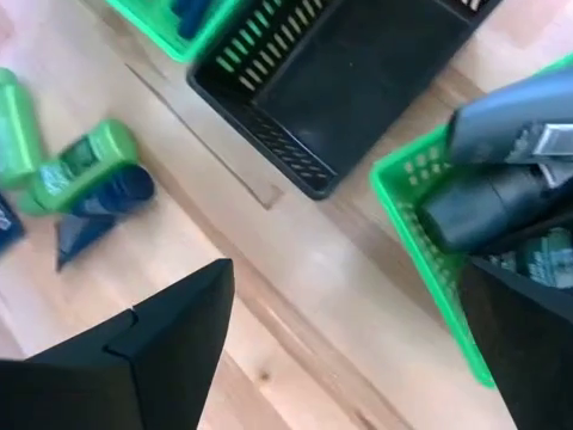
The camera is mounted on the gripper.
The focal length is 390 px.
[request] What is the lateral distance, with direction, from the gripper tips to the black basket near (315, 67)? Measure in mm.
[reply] left 11 millimeters
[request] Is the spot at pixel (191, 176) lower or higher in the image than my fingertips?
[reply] higher
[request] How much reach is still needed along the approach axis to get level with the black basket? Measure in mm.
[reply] approximately 178 millimeters
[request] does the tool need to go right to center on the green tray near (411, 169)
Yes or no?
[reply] yes
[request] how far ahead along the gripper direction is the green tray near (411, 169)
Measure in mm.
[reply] approximately 97 millimeters
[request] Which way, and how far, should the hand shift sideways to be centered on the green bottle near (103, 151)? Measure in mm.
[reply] left 160 millimeters
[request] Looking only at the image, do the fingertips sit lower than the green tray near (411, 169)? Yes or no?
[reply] yes
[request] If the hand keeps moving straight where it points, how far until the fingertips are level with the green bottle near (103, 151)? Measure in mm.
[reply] approximately 172 millimeters
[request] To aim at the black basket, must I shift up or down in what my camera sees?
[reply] up
